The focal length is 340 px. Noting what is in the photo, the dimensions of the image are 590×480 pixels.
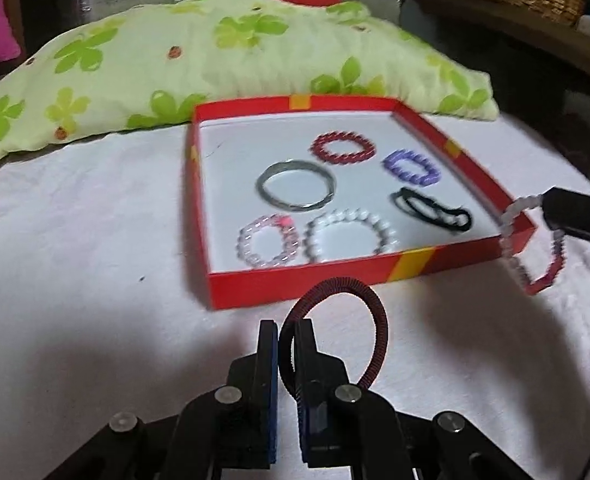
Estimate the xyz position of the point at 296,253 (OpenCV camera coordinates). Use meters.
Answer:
(0.001, 0.009, 0.225)

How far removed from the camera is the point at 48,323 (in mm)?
168

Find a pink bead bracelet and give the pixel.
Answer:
[268, 239]

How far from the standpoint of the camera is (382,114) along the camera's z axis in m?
0.420

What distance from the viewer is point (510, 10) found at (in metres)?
0.490

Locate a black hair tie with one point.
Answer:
(433, 209)

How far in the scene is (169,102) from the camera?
35.3cm

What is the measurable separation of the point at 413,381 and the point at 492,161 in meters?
0.350

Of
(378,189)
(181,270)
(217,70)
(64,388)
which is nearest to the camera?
(64,388)

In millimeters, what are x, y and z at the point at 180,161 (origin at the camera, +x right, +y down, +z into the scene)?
(-114, -79, 315)

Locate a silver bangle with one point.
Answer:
(295, 190)

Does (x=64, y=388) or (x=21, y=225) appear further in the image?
(x=21, y=225)

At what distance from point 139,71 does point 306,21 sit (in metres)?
0.244

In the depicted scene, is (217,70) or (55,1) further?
(55,1)

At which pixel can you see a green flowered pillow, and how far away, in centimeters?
(193, 54), 34.9 centimeters

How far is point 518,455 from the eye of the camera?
12.9 centimetres

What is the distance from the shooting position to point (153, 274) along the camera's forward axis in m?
0.210

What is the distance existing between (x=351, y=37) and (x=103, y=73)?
0.328 m

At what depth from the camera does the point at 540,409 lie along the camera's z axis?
0.484 ft

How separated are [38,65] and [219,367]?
48.1 cm

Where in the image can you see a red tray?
[335, 269]

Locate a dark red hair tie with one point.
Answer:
[370, 322]

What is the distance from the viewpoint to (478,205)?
0.291 metres
